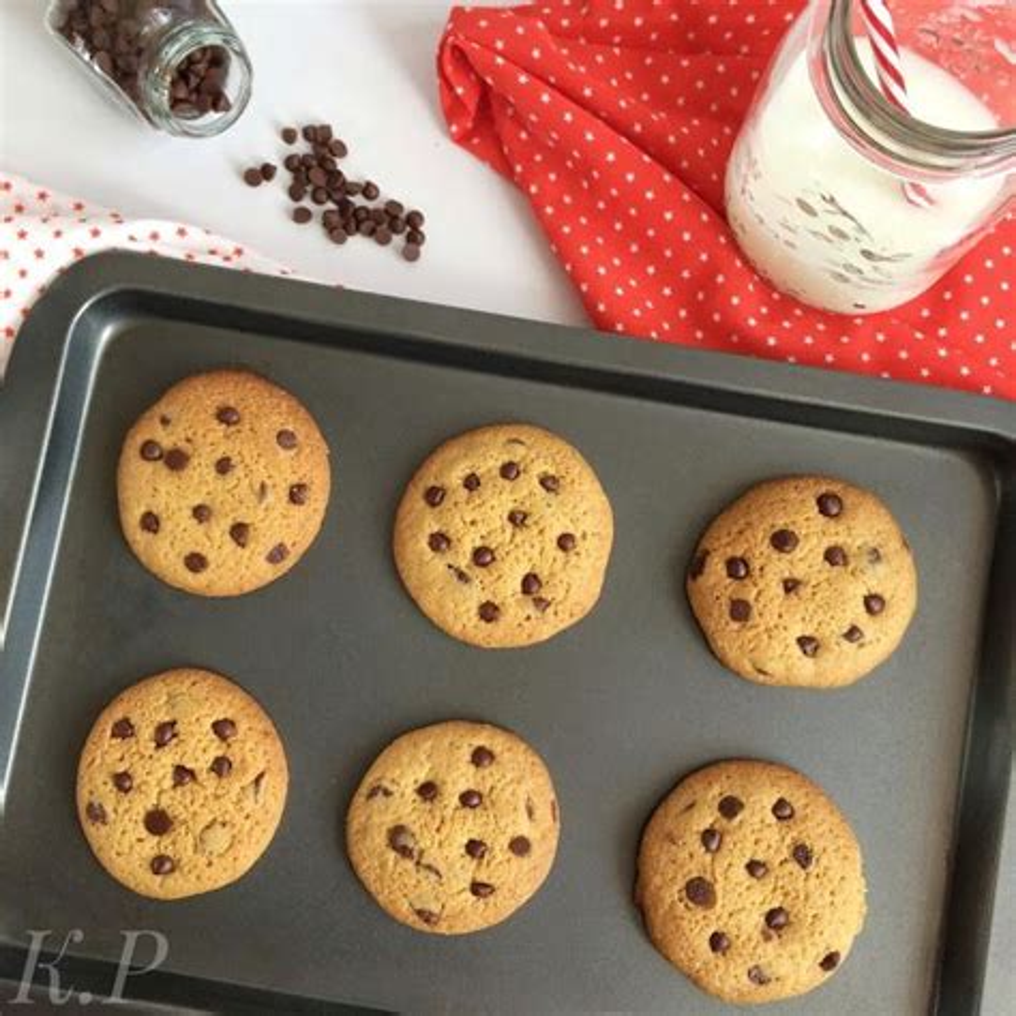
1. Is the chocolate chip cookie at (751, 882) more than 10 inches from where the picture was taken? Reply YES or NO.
YES
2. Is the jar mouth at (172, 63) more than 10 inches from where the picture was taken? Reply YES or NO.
YES
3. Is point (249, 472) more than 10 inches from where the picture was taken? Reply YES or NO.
YES
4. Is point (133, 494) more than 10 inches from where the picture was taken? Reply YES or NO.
YES
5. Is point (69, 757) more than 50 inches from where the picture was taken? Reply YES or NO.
NO
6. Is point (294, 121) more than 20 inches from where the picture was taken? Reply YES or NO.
YES
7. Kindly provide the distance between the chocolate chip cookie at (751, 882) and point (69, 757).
8.6 inches or so.
